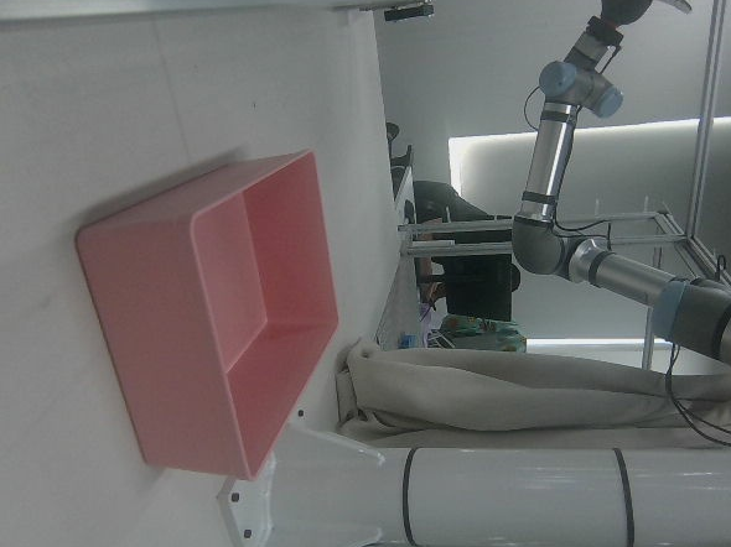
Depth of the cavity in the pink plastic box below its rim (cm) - 9.8 centimeters
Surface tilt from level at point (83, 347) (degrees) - 0 deg
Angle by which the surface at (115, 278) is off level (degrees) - 85 deg
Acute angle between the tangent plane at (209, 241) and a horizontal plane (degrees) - 1 deg
